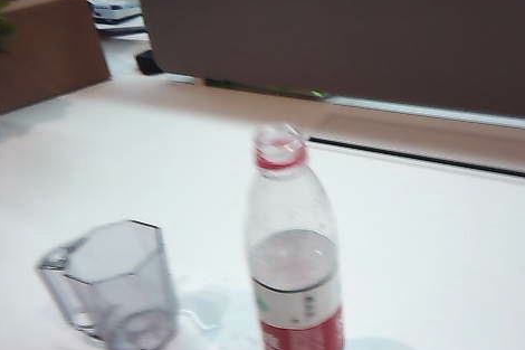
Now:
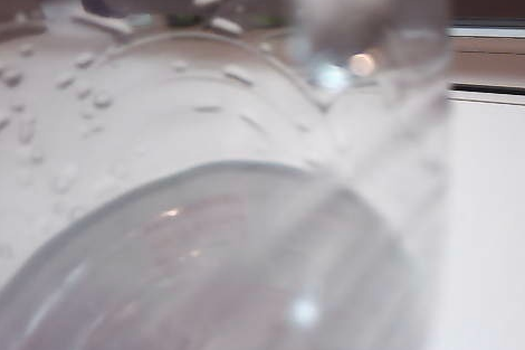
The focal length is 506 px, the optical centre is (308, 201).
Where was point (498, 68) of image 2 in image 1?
[422, 139]
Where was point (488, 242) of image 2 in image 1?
[395, 243]
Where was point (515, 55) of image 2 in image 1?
[434, 129]
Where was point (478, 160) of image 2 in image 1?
[399, 200]
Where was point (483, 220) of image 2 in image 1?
[394, 233]
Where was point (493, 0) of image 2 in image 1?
[422, 93]
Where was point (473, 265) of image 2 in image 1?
[386, 254]
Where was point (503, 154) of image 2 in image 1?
[412, 197]
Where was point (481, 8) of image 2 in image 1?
[416, 97]
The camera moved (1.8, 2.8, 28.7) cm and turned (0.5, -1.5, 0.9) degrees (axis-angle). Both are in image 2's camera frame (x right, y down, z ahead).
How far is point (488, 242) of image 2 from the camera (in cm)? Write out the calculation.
Same point in image 1: (395, 243)
Lens distortion: small
Without the rotation = (395, 243) rotated by (-0.5, 1.5, -0.9) degrees = (409, 246)
Disparity in x = 409 - 488 = -79 px
Pixels from centre = 409 - 308 = 101 px
Depth = (focal length × move right - pixels from centre × move ahead) / disparity = (506 × 1.8 - 101 × 28.7) / (-79) = (910.8 - 2898.7) / (-79) = -1987.9 / (-79) = 25.2 cm
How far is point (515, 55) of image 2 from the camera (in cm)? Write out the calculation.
Same point in image 1: (434, 129)
Lens distortion: small
Without the rotation = (434, 129) rotated by (-0.5, 1.5, -0.9) degrees = (447, 131)
Disparity in y = 131 - 55 = 76 px
Pixels from centre = 131 - 201 = -70 px
Depth = (focal length × move down - pixels from centre × move ahead) / disparity = (506 × 2.8 - (-70) × 28.7) / 76 = (1416.8 - (-2009)) / 76 = 3425.8 / 76 = 45.1 cm
